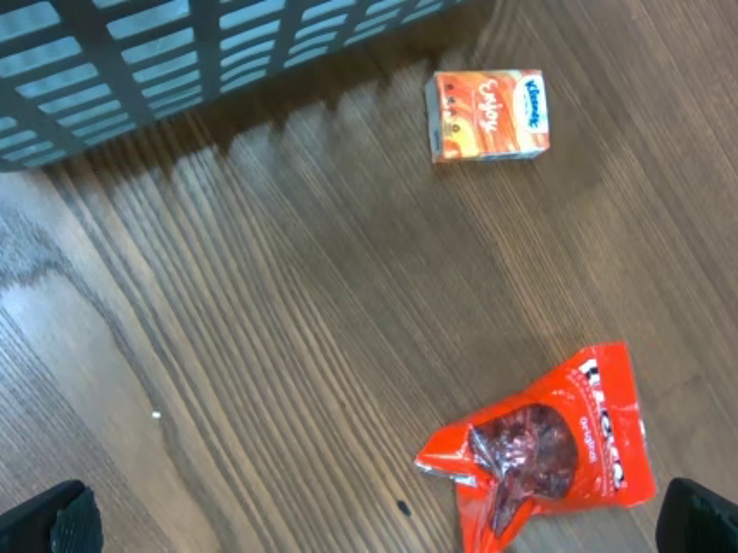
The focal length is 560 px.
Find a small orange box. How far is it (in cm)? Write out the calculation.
Pixel: (488, 104)
Opposite edges: (428, 117), (547, 112)
Span in the image = √((547 − 428)² + (117 − 112)²) = 119 px
Real span ≈ 7.7 cm
Distance = focal length × real span ÷ span in the image = 560 × 7.7 ÷ 119 = 36.2 cm
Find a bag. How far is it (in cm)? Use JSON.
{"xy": [545, 455], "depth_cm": 34.0}
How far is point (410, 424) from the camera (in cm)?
36.7
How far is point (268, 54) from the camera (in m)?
0.263
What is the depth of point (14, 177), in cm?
31.3
